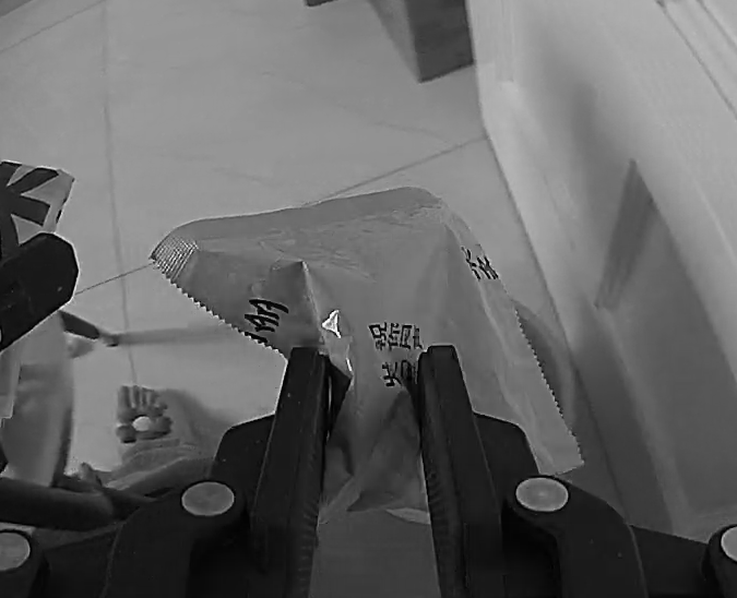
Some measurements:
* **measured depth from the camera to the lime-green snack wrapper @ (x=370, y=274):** 12.8 cm
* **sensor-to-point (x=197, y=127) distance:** 117.9 cm
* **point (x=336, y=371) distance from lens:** 11.8 cm
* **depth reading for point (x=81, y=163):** 121.3 cm
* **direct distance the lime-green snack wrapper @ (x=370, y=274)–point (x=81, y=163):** 124.8 cm
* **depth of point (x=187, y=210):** 111.5 cm
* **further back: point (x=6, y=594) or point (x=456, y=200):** point (x=456, y=200)
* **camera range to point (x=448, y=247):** 13.9 cm
